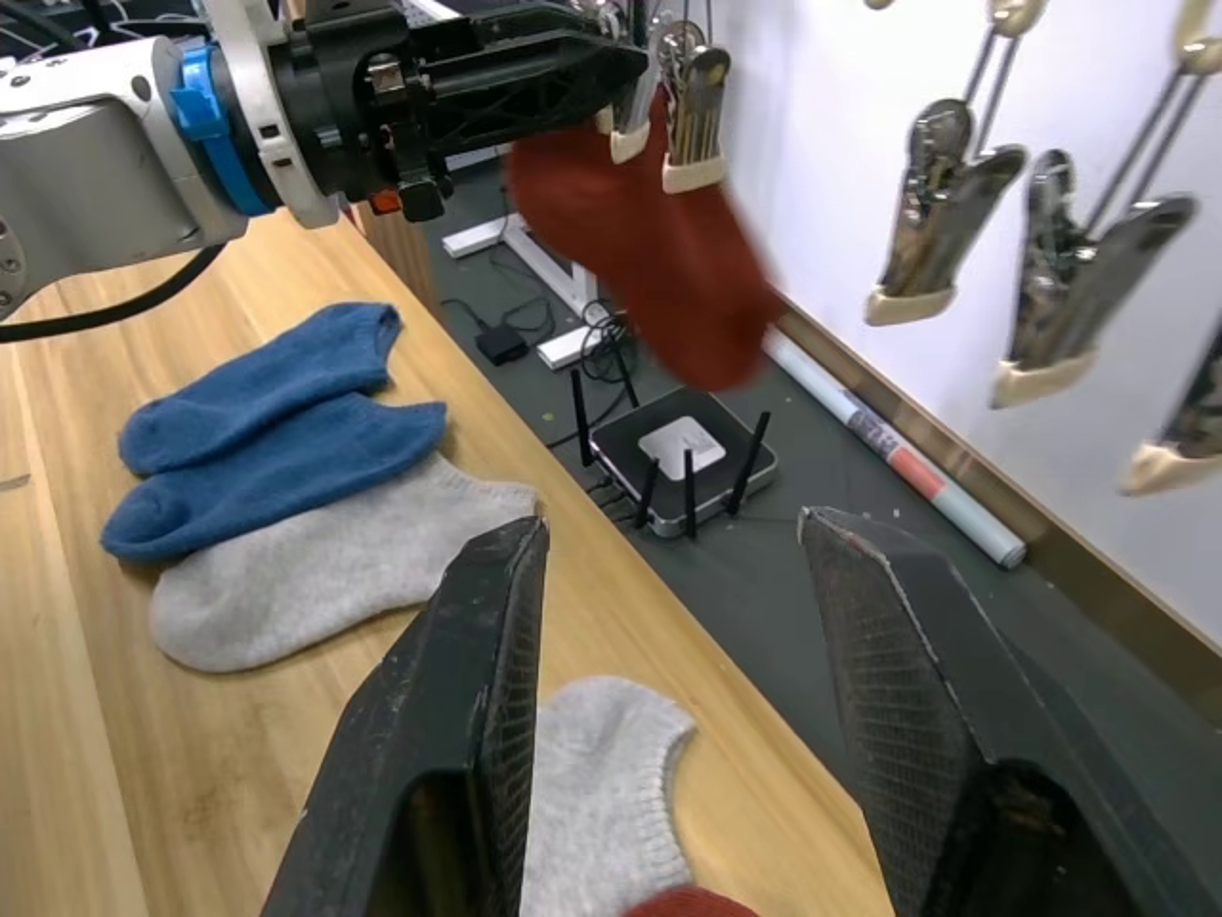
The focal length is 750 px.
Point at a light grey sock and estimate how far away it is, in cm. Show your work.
Position in the image: (291, 583)
Opposite edges: (155, 640), (529, 487)
Span in pixels = sqrt((529 - 155)^2 + (640 - 487)^2) = 404 px
Physical span: about 19.1 cm
Depth = focal length * physical span / span in pixels = 750 * 19.1 / 404 = 35.5 cm
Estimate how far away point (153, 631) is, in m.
0.349
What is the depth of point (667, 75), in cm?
24.6
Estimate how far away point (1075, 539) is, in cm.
102.5
